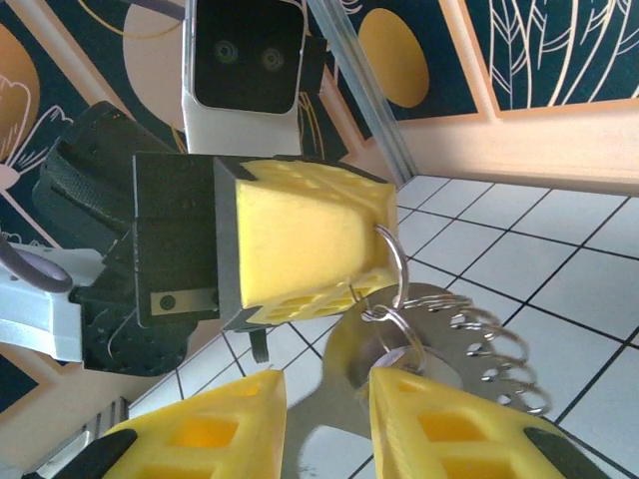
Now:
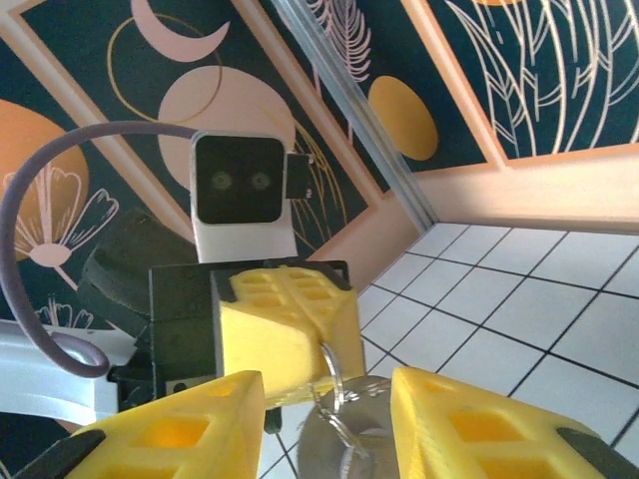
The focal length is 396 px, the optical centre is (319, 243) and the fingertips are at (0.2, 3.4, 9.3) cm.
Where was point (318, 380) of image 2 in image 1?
[369, 271]
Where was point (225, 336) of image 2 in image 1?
[242, 221]
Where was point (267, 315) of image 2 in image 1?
[301, 194]
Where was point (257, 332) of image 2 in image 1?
[288, 213]
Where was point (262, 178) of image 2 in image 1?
[274, 56]
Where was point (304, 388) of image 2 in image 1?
[342, 285]
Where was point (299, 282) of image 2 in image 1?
[324, 173]
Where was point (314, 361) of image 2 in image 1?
[366, 246]
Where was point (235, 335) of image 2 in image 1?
[257, 218]
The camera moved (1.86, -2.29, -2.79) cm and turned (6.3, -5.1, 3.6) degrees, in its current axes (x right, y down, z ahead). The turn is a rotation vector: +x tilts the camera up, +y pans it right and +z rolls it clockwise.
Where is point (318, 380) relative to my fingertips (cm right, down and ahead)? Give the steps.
Match in image 1: (369, 271)
Lens distortion: small
Without the rotation = (369, 271) rotated by (-6.3, 5.1, -3.6) degrees = (409, 312)
Shift in x = 409 - 318 = 91 px
Pixels from centre = 409 - 319 = 90 px
Depth = (focal length · move right - pixels from centre · move ahead) / shift = (396 · 1.86 - 90 · (-2.79)) / 91 = (736.56 - (-251.1)) / 91 = 987.66 / 91 = 10.9 cm
Right of the camera = (x - centre x) · depth / focal length = (318 - 319) · 10.9 / 396 = 0.0 cm
Down from the camera = (y - centre y) · depth / focal length = (380 - 243) · 10.9 / 396 = 3.8 cm
Offset = (right, down, depth) - fingertips = (0.0, 3.8, 10.9) - (0.2, 3.4, 9.3) = (-0.2, 0.4, 1.6) cm
Between the fingers? maybe
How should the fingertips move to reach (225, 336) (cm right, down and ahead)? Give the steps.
Match in image 1: (242, 221)
Lens distortion: small
Without the rotation = (242, 221) rotated by (-6.3, 5.1, -3.6) degrees = (278, 268)
Shift in y = 268 - 336 = -68 px
Pixels from centre = 268 - 243 = 25 px
Depth = (focal length · move down - pixels from centre · move ahead) / shift = (396 · (-2.29) - 25 · (-2.79)) / (-68) = (-906.84 - (-69.75)) / (-68) = -837.09 / (-68) = 12.3 cm
Right of the camera = (x - centre x) · depth / focal length = (225 - 319) · 12.3 / 396 = -2.9 cm
Down from the camera = (y - centre y) · depth / focal length = (336 - 243) · 12.3 / 396 = 2.9 cm
Offset = (right, down, depth) - fingertips = (-2.9, 2.9, 12.3) - (0.2, 3.4, 9.3) = (-3.1, -0.5, 3.0) cm
Between the fingers? no
